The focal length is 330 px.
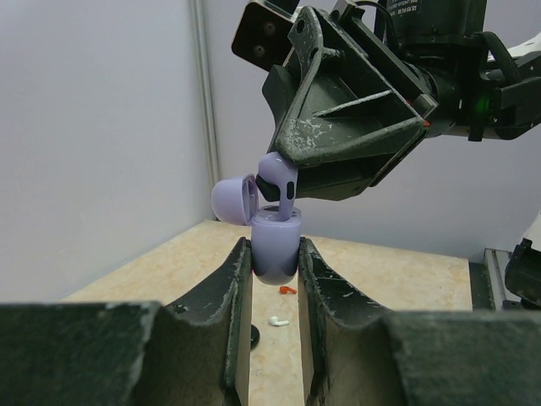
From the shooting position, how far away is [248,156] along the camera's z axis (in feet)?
3.134

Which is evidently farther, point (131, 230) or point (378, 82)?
point (131, 230)

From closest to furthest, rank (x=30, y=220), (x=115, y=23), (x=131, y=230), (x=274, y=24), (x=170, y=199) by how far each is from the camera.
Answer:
(x=274, y=24), (x=30, y=220), (x=115, y=23), (x=131, y=230), (x=170, y=199)

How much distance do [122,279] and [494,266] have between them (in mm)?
776

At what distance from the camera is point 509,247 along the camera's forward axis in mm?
714

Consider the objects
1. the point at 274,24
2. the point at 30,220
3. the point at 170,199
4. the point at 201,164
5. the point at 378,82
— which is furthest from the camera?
the point at 201,164

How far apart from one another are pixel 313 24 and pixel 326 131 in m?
0.077

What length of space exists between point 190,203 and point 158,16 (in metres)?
0.479

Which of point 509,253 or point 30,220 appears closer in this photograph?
point 30,220

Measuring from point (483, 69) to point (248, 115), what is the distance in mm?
722

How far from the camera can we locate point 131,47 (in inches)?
28.47

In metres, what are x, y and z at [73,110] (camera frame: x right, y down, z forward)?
(-0.387, -0.179, 0.629)

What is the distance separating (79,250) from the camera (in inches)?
26.30

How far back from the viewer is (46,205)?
60.3cm

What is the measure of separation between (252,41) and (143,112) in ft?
2.016

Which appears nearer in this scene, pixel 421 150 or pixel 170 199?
pixel 421 150

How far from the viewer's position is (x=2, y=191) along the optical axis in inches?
21.32

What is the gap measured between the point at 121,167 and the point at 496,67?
2.320 feet

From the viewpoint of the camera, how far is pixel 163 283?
2.203 ft

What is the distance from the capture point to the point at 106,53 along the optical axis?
67.2cm

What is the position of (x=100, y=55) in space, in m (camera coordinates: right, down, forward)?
(-0.354, -0.300, 0.662)

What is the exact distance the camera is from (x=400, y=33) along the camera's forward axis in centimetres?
23.6

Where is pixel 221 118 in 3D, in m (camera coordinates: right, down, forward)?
(-0.156, -0.246, 0.960)
